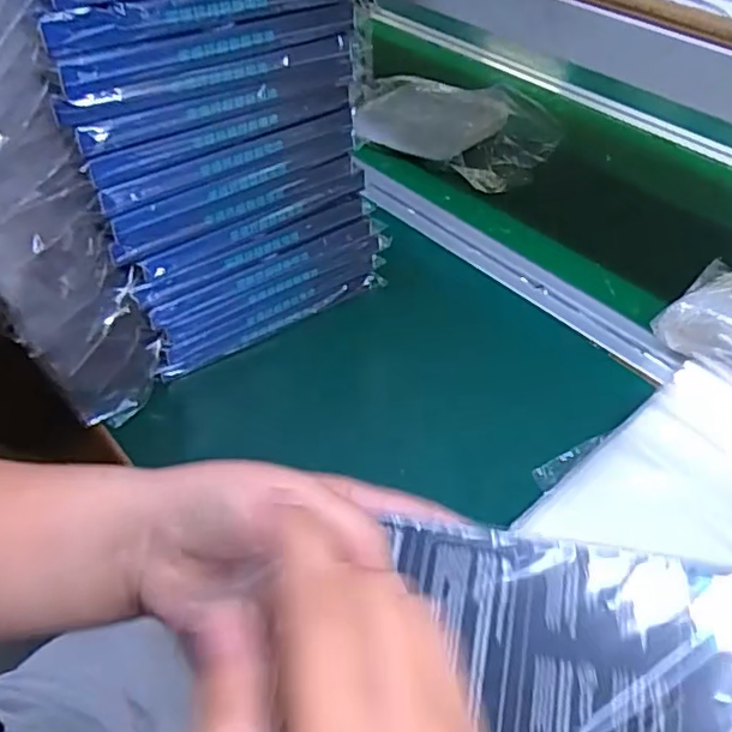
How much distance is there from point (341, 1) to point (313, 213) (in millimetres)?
138

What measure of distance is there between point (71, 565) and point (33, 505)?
3.1 cm

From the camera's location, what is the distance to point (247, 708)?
0.623ft

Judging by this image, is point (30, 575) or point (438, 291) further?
point (438, 291)

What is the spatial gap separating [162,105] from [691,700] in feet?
1.16

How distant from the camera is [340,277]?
506mm

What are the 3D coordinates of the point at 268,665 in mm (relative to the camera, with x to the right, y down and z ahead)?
(-24, 78, 193)

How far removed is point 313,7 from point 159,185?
0.433 ft

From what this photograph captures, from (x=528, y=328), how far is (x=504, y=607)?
0.30 meters

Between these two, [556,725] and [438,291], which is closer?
[556,725]

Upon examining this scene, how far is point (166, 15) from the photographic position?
1.069 feet

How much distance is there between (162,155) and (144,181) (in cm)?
1.7

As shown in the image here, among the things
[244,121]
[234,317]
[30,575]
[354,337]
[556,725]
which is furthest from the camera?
[354,337]

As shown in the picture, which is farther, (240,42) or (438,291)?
(438,291)

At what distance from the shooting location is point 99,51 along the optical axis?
0.32 metres

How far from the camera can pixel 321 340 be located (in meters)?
0.52

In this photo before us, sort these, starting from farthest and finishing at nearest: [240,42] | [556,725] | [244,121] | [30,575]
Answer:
[244,121] > [240,42] > [30,575] > [556,725]

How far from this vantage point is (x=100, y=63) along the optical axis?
31.8cm

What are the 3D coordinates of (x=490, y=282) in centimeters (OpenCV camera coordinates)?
(10.4, -7.1, 54.3)

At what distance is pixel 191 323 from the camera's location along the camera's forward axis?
17.71 inches

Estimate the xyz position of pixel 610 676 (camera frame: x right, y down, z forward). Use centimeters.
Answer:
(8.8, 11.0, 24.2)

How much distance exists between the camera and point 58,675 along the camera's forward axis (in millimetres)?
486

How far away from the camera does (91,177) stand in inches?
14.00
